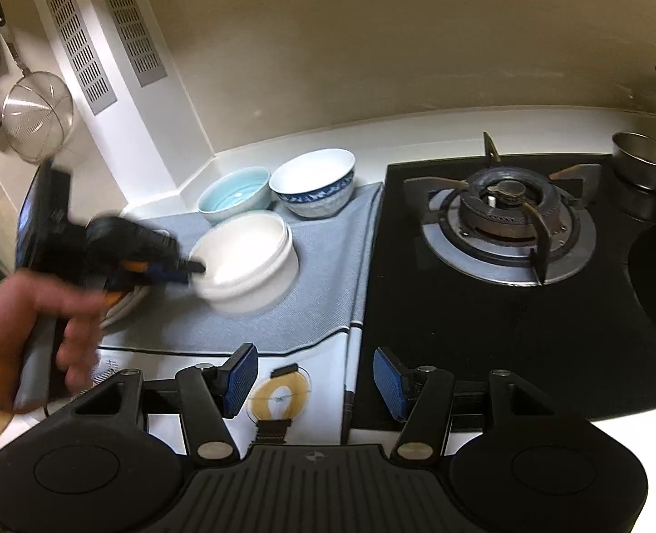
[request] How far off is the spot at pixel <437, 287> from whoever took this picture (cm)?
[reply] 30
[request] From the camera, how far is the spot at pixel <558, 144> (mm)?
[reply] 444
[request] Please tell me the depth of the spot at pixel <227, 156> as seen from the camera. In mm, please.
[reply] 658
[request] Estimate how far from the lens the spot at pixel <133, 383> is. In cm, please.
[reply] 7
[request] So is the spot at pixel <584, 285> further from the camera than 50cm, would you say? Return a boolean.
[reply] false
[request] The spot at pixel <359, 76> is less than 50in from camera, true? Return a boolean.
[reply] true
